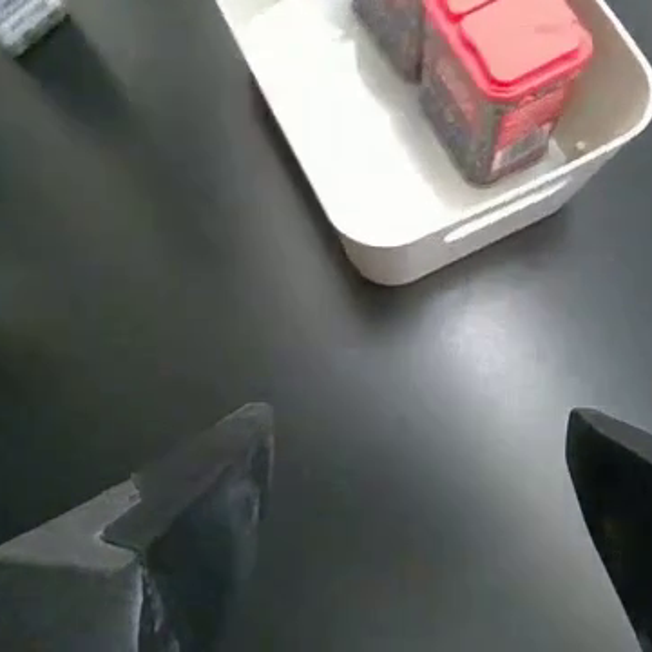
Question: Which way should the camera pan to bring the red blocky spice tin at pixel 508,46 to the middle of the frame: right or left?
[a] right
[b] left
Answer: [a] right

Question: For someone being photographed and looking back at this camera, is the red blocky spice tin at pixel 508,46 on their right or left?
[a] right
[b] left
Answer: [b] left

